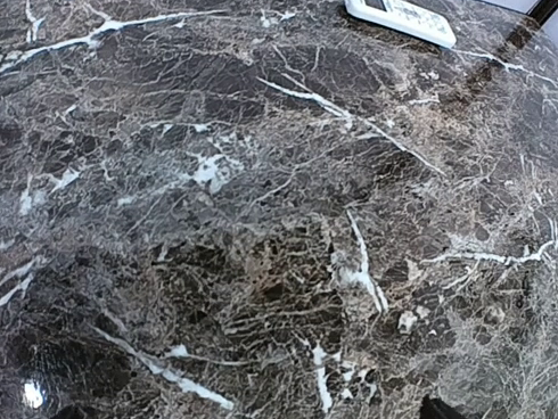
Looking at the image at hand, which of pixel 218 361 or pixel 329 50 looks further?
pixel 329 50

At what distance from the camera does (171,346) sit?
0.633ft

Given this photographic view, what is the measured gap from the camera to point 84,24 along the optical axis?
0.895 feet

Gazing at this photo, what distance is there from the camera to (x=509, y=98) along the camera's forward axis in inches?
15.88

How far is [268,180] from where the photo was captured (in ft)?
0.834

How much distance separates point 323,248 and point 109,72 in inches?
7.79

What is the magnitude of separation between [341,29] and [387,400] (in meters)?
0.324

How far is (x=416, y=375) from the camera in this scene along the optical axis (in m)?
0.225

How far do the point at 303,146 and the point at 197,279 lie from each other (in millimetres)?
121

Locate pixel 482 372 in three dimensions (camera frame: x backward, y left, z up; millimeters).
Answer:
(-239, -148, -114)

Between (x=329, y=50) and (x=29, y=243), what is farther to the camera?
(x=329, y=50)

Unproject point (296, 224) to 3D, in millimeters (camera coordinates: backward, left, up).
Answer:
(-246, -11, -10)

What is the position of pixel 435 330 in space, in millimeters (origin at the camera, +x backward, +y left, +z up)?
(-242, -107, -81)

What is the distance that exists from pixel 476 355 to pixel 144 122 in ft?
0.930

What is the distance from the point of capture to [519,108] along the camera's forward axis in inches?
15.81

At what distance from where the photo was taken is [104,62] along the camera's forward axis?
0.261 meters

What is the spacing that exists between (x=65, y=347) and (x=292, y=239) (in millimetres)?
147

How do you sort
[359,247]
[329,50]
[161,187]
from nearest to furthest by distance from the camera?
[161,187]
[359,247]
[329,50]

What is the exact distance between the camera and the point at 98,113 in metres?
0.240

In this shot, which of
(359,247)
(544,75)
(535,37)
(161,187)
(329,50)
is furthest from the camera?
(535,37)

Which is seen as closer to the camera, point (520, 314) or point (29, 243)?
point (29, 243)

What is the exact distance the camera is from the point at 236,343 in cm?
20.4

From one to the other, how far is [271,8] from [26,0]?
23.3 cm
